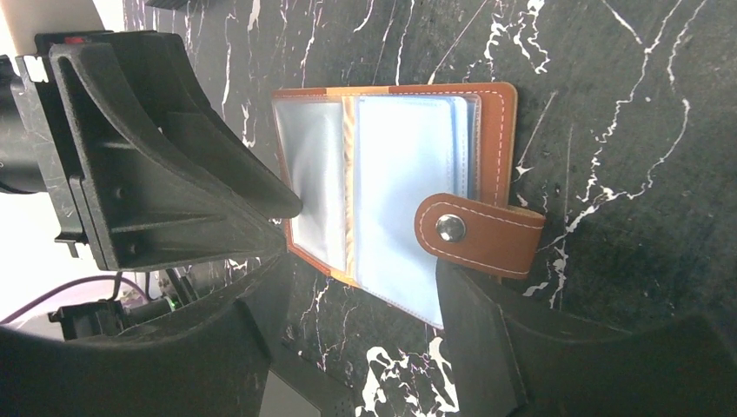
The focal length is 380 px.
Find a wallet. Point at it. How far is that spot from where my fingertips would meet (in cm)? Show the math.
Where the fingertips would meet: at (349, 257), depth ~ 14.9 cm
Wallet: at (395, 152), depth ~ 16.1 cm
Ahead = object depth - fingertip depth = 16.1 - 14.9 = 1.2 cm
Right of the fingertips ~ 1.9 cm
Down from the fingertips ~ -4.3 cm
Distance = sqrt(ahead**2 + right**2 + down**2) = sqrt(1.2**2 + 1.9**2 + (-4.3)**2) = 4.9 cm
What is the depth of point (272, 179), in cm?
22.1
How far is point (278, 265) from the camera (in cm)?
13.3
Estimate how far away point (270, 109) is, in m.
0.251
